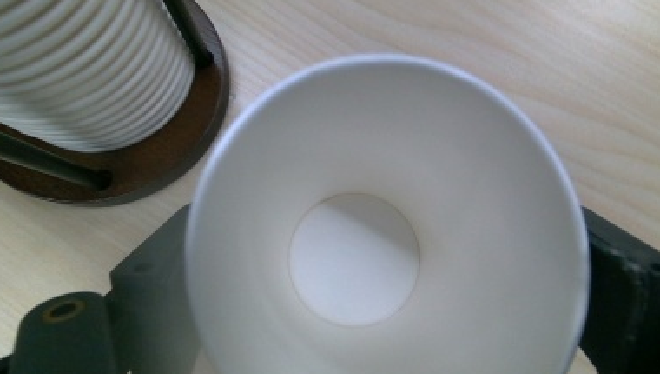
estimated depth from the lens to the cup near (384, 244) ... 0.151 m.
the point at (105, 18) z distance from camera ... 0.102 m.
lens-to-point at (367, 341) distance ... 0.103 m.
